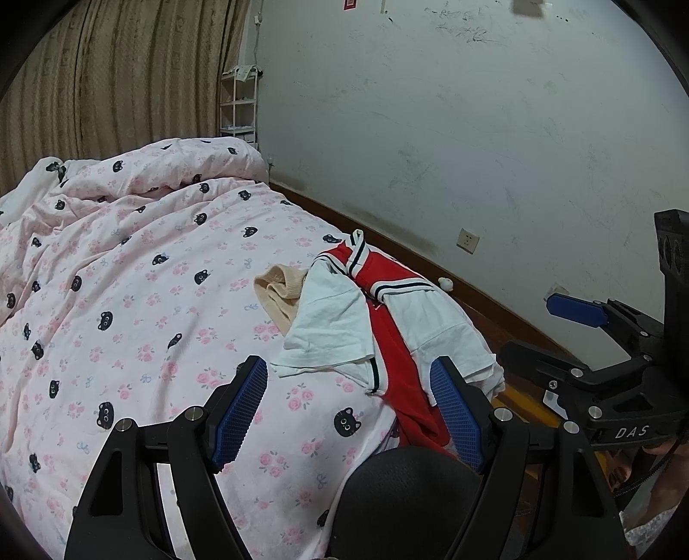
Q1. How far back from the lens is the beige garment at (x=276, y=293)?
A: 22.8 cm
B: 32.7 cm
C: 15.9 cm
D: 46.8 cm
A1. B

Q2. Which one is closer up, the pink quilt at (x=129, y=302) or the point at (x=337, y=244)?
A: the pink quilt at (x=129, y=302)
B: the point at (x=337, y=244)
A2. A

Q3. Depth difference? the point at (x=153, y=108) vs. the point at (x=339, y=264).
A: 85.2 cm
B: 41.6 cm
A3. A

